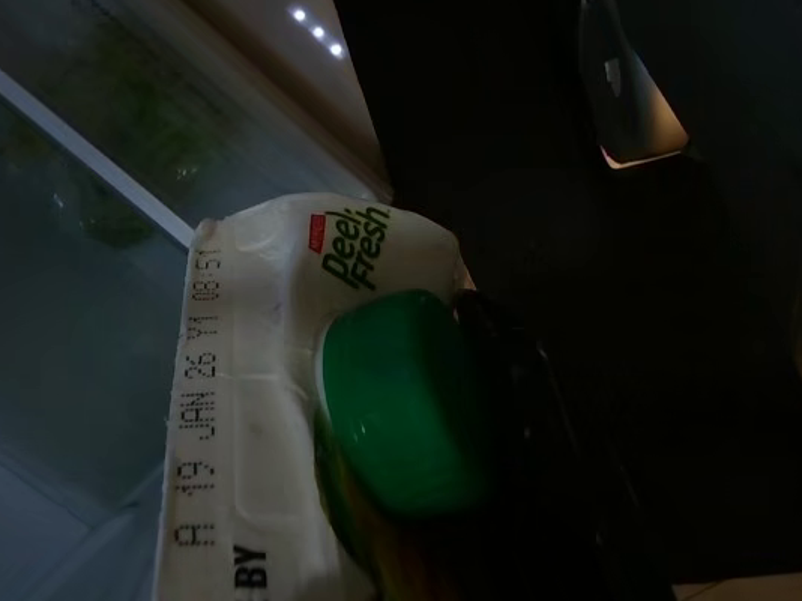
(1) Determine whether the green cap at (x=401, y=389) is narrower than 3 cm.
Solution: Yes
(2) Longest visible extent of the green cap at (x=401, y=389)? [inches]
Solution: Roughly 1.0 in
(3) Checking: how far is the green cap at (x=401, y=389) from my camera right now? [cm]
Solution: Roughly 6.6 cm
